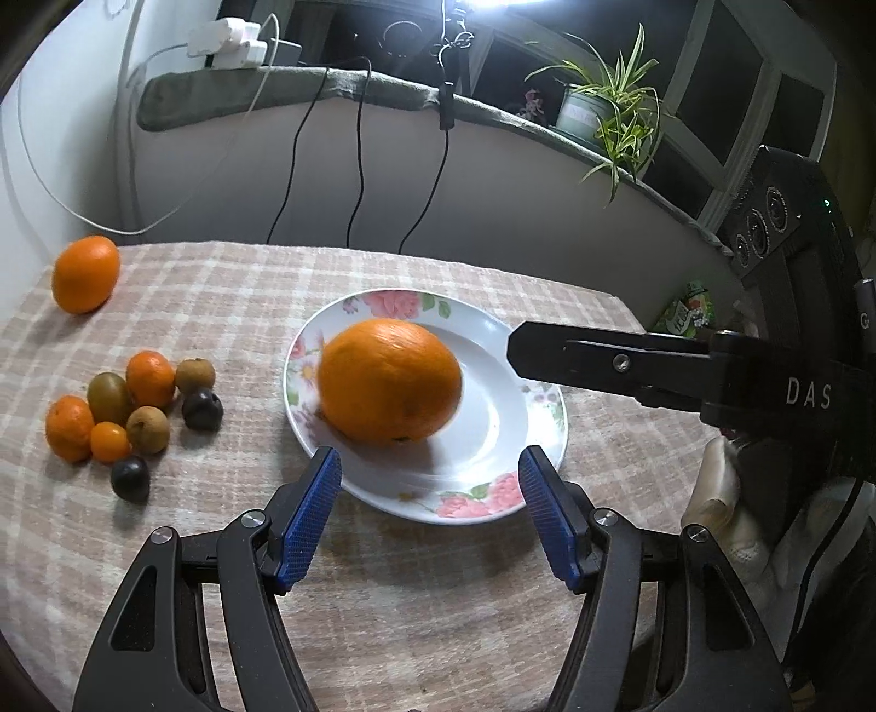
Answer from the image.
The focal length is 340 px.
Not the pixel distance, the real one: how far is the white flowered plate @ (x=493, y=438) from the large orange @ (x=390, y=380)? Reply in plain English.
Just about 0.100 meters.
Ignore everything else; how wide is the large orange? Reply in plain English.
About 0.070 meters, judging by the image.
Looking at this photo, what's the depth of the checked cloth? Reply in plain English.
Around 0.130 meters.
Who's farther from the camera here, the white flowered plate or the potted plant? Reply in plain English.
The potted plant is the farther one.
